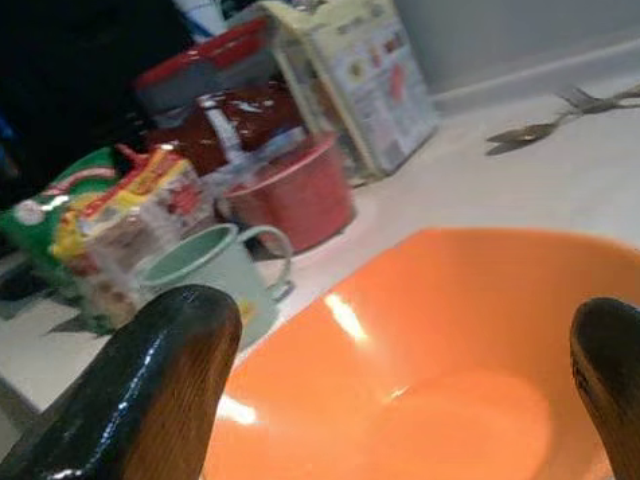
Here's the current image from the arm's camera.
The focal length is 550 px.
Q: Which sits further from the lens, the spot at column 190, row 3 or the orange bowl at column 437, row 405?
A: The spot at column 190, row 3
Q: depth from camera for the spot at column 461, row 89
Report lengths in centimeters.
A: 65 centimetres
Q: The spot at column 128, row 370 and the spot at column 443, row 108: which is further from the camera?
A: The spot at column 443, row 108
